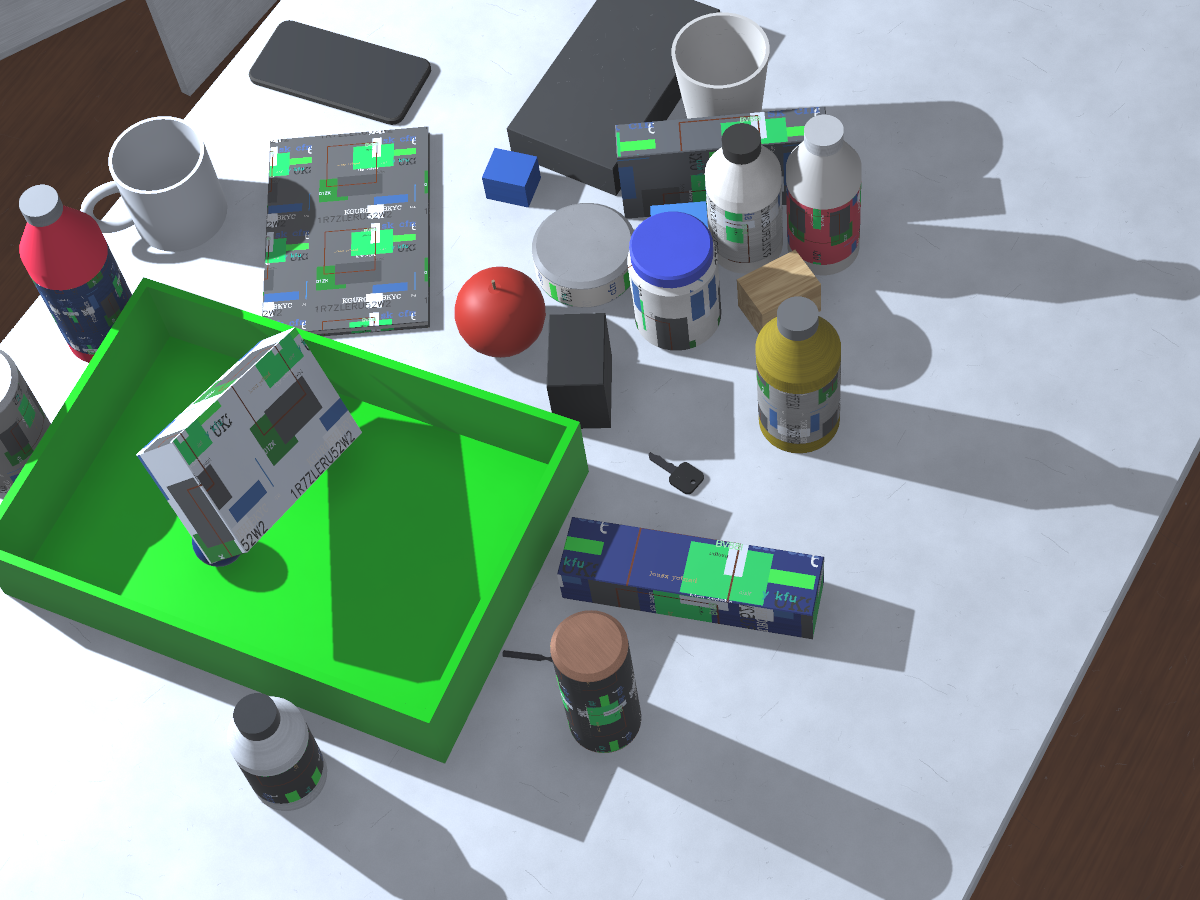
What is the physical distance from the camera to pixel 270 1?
9.459 ft

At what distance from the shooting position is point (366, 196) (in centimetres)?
182.6

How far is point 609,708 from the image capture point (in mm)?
1497

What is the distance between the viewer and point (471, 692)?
157.9cm

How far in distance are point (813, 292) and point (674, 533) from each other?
242 mm

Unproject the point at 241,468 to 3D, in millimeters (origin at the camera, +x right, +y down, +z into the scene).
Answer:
(-261, 13, 1581)

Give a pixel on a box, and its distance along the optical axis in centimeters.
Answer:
(692, 577), 158.6 centimeters

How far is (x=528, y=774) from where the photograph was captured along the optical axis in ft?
5.130

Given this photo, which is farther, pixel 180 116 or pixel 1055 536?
pixel 180 116

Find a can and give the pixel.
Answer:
(596, 680)

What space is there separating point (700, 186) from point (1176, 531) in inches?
34.92

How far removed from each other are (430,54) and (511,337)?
34.4 cm

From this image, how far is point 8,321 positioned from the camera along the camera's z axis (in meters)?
2.673

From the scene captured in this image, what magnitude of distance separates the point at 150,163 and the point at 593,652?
65.2 centimetres

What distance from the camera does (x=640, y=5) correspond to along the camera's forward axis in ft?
6.133

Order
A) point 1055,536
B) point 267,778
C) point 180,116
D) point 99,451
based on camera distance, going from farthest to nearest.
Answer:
point 180,116, point 99,451, point 1055,536, point 267,778

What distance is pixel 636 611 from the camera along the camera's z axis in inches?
63.83

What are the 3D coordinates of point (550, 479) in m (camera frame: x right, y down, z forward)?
(-0.036, 0.022, 1.598)

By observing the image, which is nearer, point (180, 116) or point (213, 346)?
point (213, 346)
